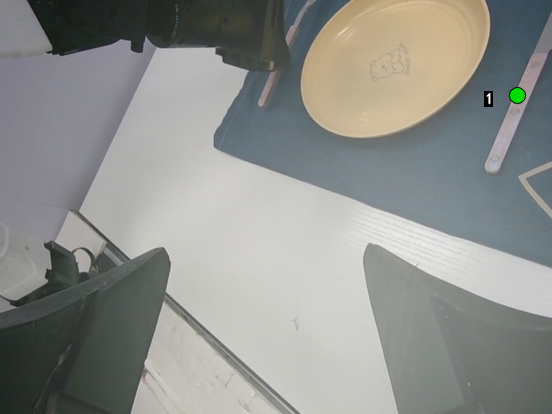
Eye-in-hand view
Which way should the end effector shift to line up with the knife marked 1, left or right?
Right.

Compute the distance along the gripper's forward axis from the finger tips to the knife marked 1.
18.4 cm.

